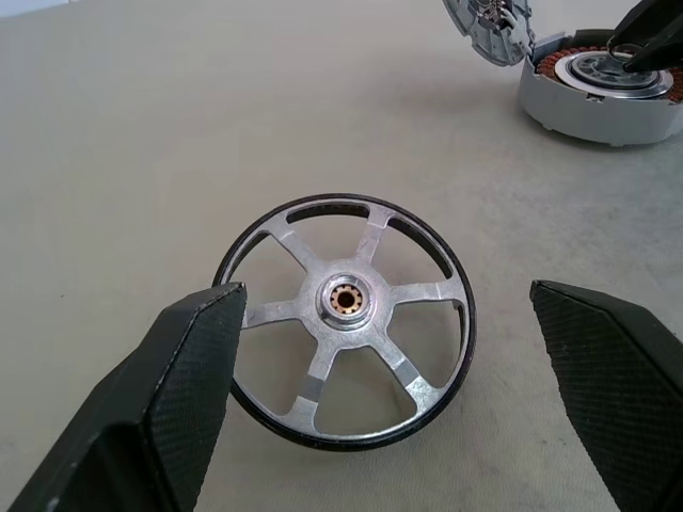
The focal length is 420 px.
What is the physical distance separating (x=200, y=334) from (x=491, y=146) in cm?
16.1

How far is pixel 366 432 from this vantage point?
0.340 feet

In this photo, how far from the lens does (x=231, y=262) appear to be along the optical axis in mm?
107

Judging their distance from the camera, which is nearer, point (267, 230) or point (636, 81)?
point (267, 230)

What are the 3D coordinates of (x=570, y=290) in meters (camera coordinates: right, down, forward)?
(0.047, 0.007, 0.085)

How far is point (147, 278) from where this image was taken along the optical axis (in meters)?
0.140

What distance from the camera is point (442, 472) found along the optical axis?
0.098 meters

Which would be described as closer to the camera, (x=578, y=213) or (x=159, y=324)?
(x=159, y=324)

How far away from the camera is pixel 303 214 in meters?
0.117

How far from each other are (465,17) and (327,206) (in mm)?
128

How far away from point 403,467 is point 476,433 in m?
0.020

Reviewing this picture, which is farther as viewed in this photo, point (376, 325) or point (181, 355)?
point (376, 325)

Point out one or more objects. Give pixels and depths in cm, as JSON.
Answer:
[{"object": "spoked rotor", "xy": [347, 321], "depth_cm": 9.7}]

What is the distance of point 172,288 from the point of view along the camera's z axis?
135mm

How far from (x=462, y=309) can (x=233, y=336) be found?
0.056 meters

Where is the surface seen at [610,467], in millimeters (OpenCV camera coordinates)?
(45, 35, 69)

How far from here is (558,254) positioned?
0.141 m

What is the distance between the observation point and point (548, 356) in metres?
0.111
